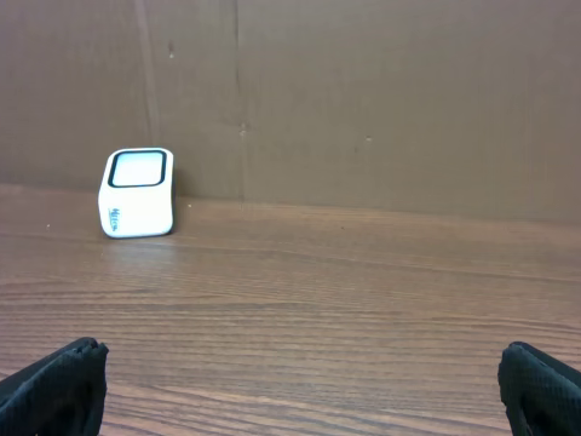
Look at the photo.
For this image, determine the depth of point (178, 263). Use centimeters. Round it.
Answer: ~48 cm
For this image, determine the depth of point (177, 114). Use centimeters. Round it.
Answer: ~61 cm
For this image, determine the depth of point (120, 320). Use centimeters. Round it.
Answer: ~39 cm
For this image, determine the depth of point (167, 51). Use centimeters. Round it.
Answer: ~57 cm
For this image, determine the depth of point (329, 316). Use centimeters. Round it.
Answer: ~39 cm
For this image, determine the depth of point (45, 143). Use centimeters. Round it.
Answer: ~68 cm
